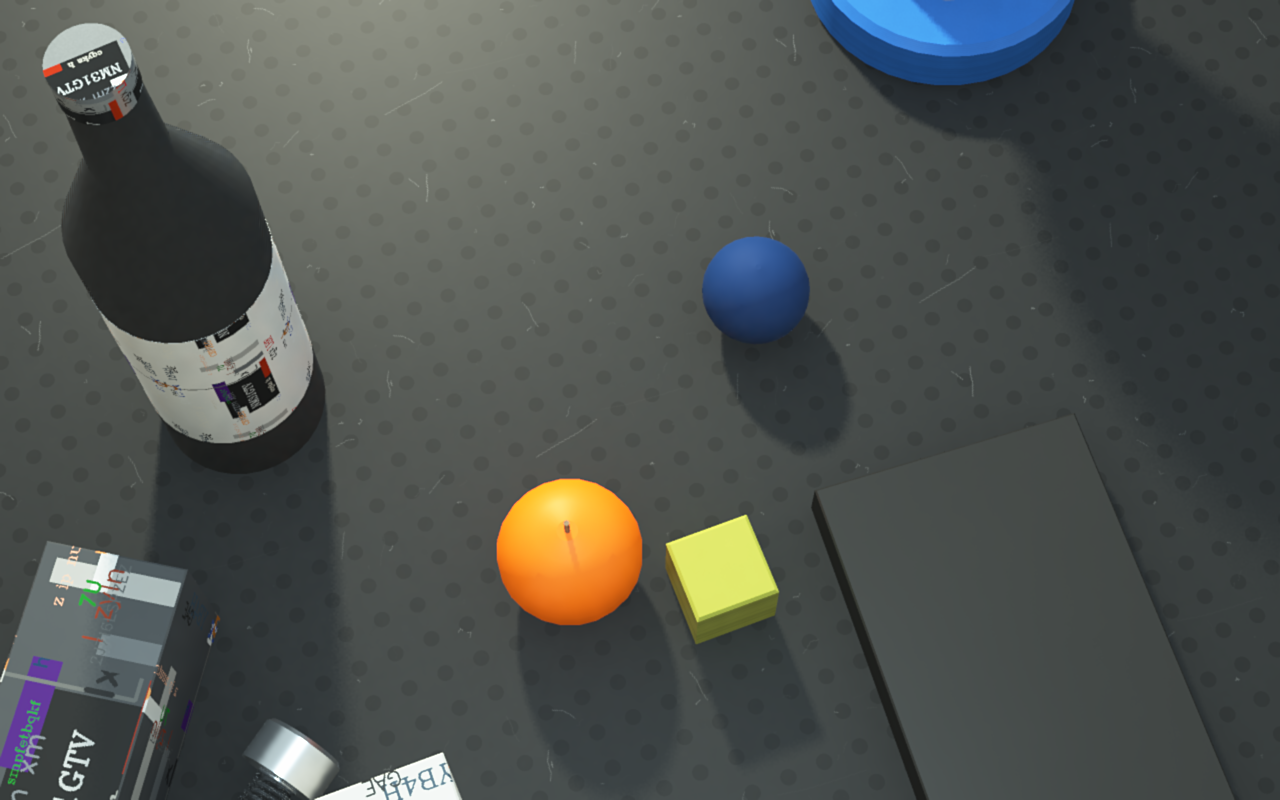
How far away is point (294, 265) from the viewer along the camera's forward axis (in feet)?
3.396

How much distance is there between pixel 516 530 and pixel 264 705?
14.0cm

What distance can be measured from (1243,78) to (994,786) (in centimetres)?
38.9

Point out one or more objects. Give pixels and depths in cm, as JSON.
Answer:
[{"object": "ball", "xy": [756, 290], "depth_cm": 97.6}]

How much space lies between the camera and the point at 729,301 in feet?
3.218

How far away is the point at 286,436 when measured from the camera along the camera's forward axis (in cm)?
97.8

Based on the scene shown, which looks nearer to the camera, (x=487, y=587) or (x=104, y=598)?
(x=104, y=598)

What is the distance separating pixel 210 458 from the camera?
0.980 meters

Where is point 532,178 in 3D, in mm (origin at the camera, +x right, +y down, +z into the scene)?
(-52, -108, 1052)

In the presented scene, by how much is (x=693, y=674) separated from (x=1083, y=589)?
0.175 m

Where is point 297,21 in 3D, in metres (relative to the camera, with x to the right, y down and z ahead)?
(-0.172, -0.190, 1.087)

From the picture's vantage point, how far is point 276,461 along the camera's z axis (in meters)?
0.993

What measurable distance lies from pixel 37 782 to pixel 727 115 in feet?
1.491

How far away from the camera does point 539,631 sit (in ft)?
3.169

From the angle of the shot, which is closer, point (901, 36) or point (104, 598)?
point (104, 598)

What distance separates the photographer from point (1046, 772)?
915 millimetres

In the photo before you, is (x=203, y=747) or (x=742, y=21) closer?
(x=203, y=747)

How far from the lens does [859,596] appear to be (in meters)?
0.945
